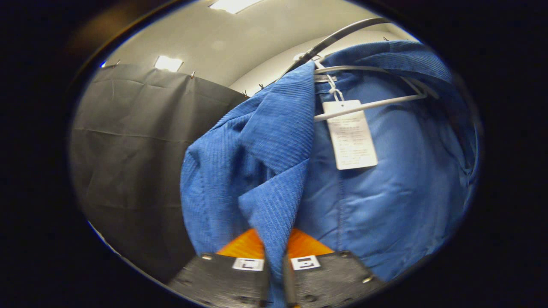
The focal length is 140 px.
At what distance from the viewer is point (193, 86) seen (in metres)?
0.762

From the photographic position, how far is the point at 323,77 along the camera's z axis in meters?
0.158

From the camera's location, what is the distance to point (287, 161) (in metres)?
0.098

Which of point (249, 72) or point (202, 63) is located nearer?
point (202, 63)

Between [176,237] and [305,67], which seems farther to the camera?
[176,237]

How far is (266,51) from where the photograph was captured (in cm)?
175.3

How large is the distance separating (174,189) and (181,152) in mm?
224

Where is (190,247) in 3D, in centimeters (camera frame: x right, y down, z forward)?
(-45.4, 56.7, 47.7)

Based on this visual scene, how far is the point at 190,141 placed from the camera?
667mm

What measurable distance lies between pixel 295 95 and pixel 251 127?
0.054 metres

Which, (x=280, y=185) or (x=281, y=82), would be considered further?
(x=281, y=82)

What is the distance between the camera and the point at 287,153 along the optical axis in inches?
3.90

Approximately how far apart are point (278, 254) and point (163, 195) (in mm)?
681

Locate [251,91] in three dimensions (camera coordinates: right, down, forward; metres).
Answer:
(-0.222, -0.757, 1.263)

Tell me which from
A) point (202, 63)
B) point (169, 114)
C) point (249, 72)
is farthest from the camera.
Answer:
point (249, 72)

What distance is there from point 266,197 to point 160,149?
710 millimetres

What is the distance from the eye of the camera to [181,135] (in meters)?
0.633

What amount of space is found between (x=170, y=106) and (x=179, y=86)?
0.223 metres

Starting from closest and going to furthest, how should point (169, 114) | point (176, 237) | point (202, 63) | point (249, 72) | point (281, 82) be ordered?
1. point (281, 82)
2. point (176, 237)
3. point (169, 114)
4. point (202, 63)
5. point (249, 72)

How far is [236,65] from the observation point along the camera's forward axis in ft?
6.419

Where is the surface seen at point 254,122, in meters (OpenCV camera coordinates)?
(-0.016, -0.032, 0.112)

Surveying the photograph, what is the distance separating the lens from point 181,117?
65.2 cm
